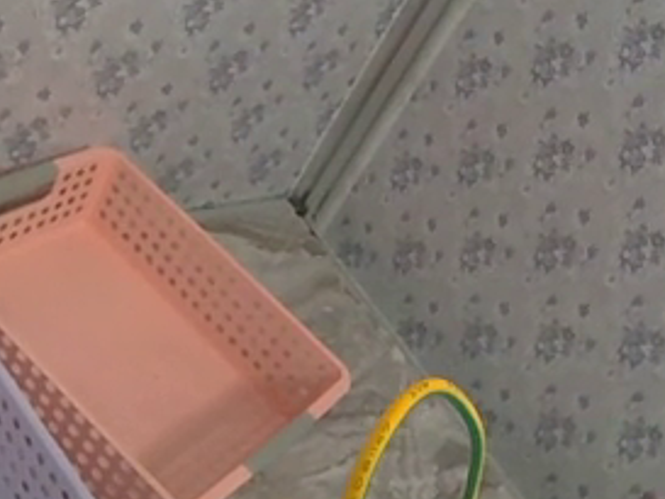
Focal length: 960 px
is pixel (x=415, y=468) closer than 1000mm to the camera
yes

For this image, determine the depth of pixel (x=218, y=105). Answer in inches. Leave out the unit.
34.4

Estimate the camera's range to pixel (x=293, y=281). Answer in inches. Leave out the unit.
37.2

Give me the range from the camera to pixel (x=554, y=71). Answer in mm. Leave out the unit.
862

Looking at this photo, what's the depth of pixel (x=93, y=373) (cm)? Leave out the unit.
74.8

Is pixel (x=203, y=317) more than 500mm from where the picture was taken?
yes

